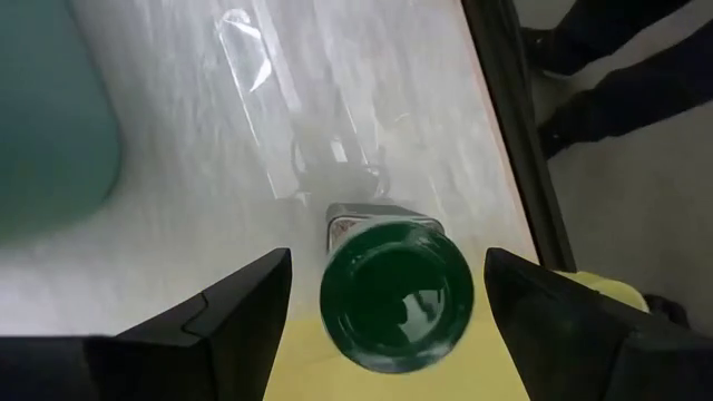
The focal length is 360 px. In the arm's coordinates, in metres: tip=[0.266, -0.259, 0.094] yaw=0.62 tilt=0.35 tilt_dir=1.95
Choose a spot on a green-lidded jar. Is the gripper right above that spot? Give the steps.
Green-lidded jar: at (397, 292)
Spot straight below the gripper: (392, 266)
Offset right in the image: about 0.000 m
Offset up in the image: about -0.006 m
Image right, in the arm's axes = (cos(yaw), sin(yaw)) = (cos(0.62), sin(0.62)) = (0.814, 0.581)
Image up, in the arm's axes = (-sin(yaw), cos(yaw)) = (-0.581, 0.814)
Move = offset right * image right + offset up * image up = 0.000 * (0.814, 0.581) + (-0.006) * (-0.581, 0.814) = (0.003, -0.005) m
New position = tip + move = (0.266, -0.259) + (0.003, -0.005) = (0.269, -0.264) m
Length of the move = sqrt(0.003^2 + (-0.005)^2) = 0.006 m
Lined up (within 0.02 m)? 0.006 < 0.02, so yes
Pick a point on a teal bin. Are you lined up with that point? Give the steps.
Teal bin: at (50, 123)
Spot straight below the gripper: (392, 266)
Offset right in the image: about -0.167 m
Offset up in the image: about 0.062 m
Image right, in the arm's axes = (cos(yaw), sin(yaw)) = (cos(0.62), sin(0.62)) = (0.814, 0.581)
Image up, in the arm's axes = (-sin(yaw), cos(yaw)) = (-0.581, 0.814)
Move = offset right * image right + offset up * image up = -0.167 * (0.814, 0.581) + 0.062 * (-0.581, 0.814) = (-0.172, -0.047) m
New position = tip + move = (0.266, -0.259) + (-0.172, -0.047) = (0.094, -0.306) m
Length of the move = sqrt((-0.172)^2 + (-0.047)^2) = 0.178 m
Lined up (within 0.02 m)? 0.178 >= 0.02, so no
